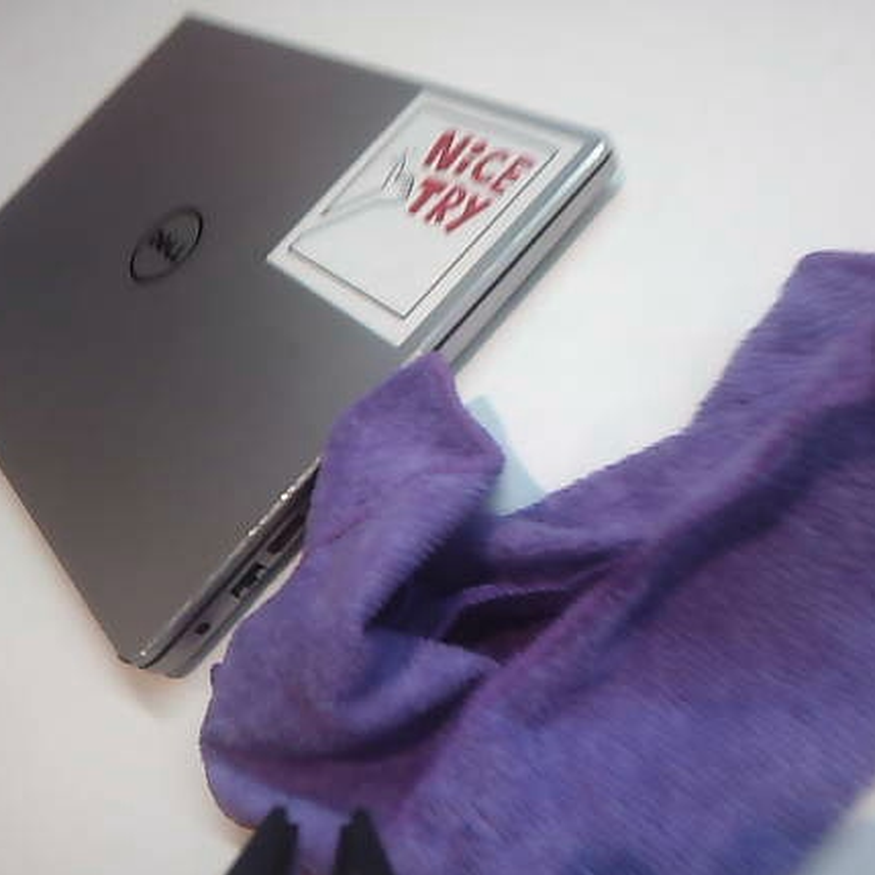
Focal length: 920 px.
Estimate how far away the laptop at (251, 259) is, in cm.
35.8
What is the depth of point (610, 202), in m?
0.310
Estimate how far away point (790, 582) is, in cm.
19.4
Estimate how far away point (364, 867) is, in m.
0.087
